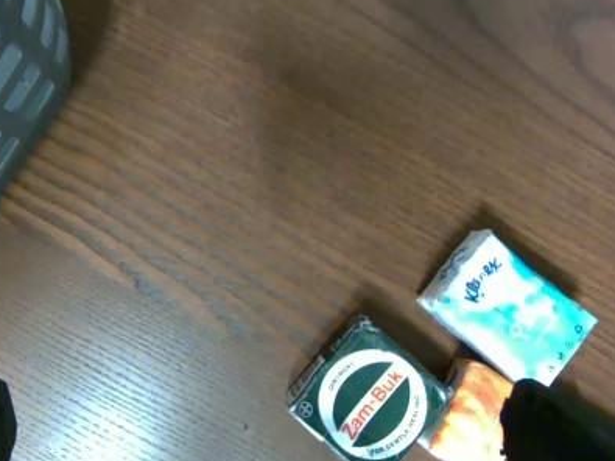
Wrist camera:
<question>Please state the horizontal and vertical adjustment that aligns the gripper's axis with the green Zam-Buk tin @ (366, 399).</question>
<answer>right: 5.8 cm, down: 12.0 cm</answer>
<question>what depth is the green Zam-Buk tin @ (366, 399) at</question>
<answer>26.0 cm</answer>
